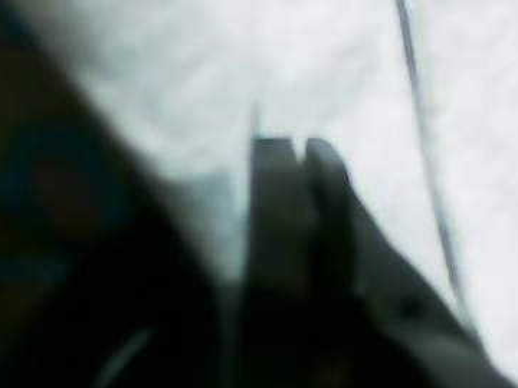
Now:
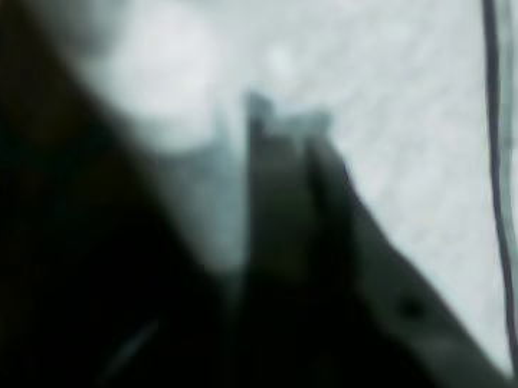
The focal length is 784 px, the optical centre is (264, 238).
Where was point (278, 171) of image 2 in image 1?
on the gripper
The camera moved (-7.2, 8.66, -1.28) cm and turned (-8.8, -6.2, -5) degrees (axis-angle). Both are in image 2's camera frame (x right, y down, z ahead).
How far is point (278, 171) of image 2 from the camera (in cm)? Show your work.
Match in image 1: it moves with the camera, so can't triangulate
Depth by eye ≈ 10.6 cm
